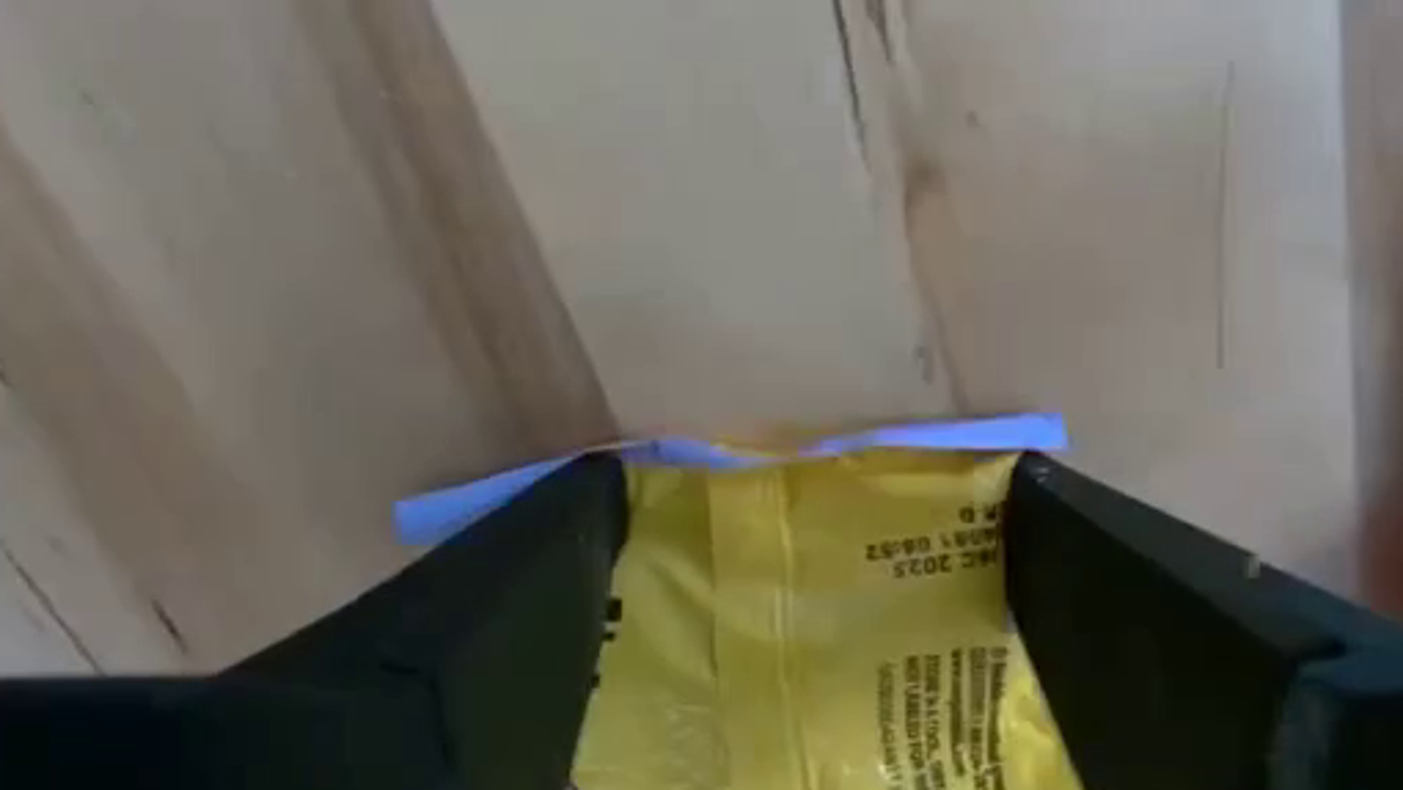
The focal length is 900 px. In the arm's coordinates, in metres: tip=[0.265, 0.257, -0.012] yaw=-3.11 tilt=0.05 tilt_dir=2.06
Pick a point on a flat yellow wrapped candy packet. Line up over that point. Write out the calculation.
Flat yellow wrapped candy packet: at (804, 642)
Going straight down, the gripper lands at: (814, 489)
Offset right in the image ≈ -0.002 m
Offset up in the image ≈ -0.009 m
Image right, in the arm's axes = (cos(yaw), sin(yaw)) = (cos(-3.11), sin(-3.11)) = (-1.000, -0.032)
Image up, in the arm's axes = (-sin(yaw), cos(yaw)) = (0.032, -1.000)
Move = offset right × image right + offset up × image up = -0.002 × (-1.000, -0.032) + (-0.009) × (0.032, -1.000) = (0.002, 0.009) m
Target = tip + move = (0.265, 0.257) + (0.002, 0.009) = (0.267, 0.266) m
Length of the move = √(0.002² + 0.009²) = 0.009 m
Lined up before the move (within 0.02 m)? 0.009 < 0.02, so yes
